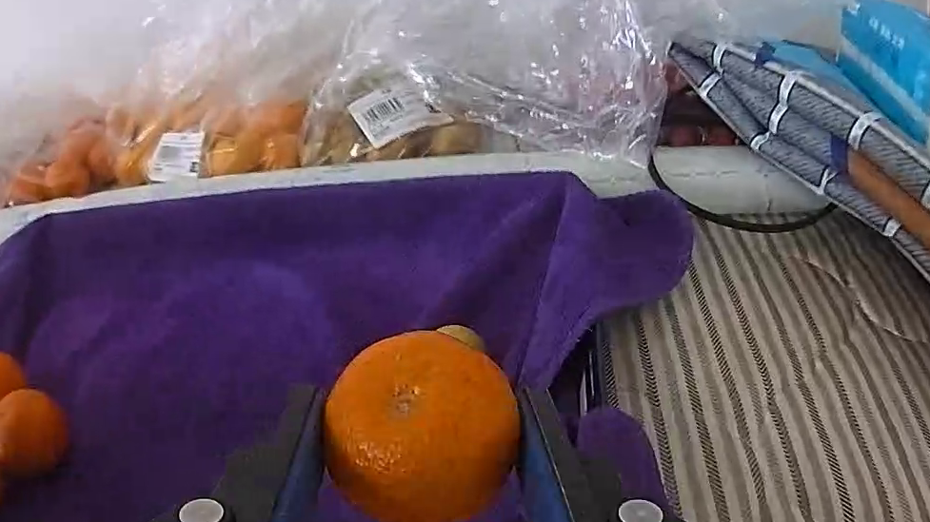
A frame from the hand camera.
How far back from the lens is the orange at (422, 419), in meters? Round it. Close to 0.10m.
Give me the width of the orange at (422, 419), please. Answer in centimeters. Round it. The orange at (422, 419): about 4cm.
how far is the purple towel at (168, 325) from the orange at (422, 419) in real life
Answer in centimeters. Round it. Best guess: 21cm.
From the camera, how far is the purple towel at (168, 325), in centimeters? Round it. Looks like 27cm.
